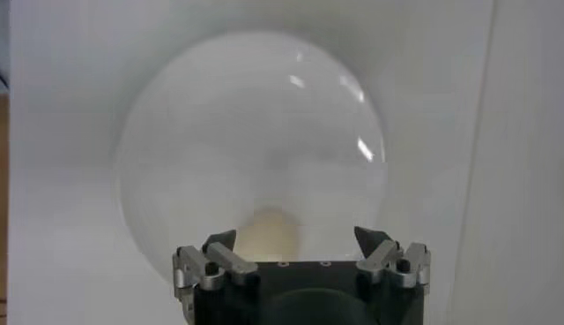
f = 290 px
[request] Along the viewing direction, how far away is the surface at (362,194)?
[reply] around 39.1 cm
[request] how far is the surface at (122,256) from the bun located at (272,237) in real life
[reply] around 16.9 cm
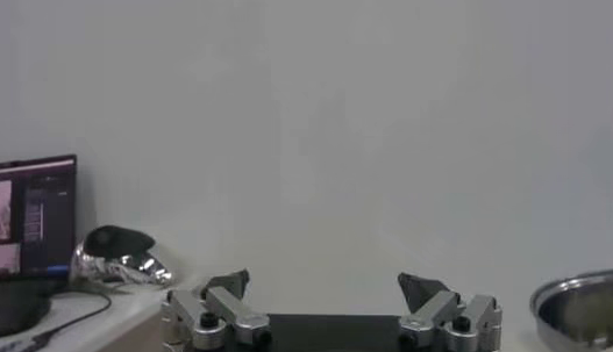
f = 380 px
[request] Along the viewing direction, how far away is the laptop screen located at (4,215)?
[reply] around 77.2 cm
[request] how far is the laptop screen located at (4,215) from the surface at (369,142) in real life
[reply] around 74.4 cm
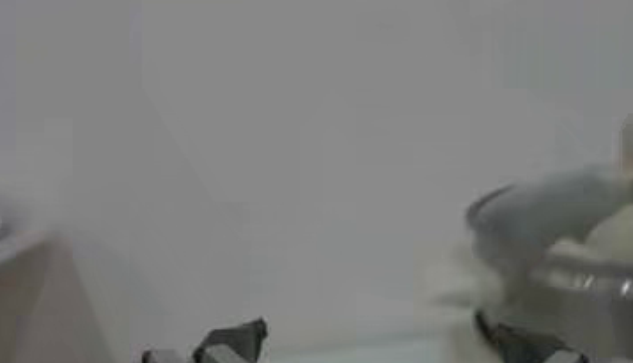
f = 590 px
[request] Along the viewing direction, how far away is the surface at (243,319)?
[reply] around 74.5 cm
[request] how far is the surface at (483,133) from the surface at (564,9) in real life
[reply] around 16.8 cm
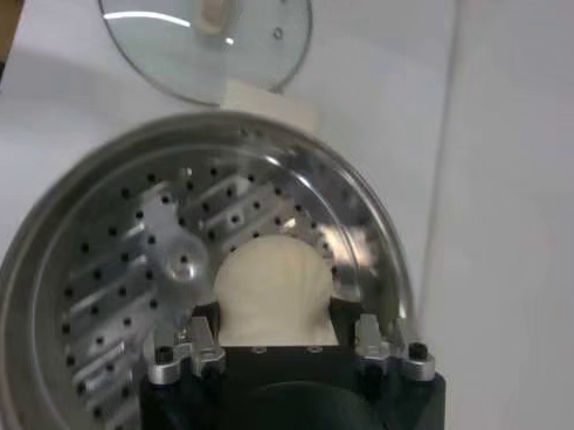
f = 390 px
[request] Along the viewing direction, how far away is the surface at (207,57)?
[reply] around 50.0 cm
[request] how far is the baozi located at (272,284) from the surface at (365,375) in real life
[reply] around 8.6 cm
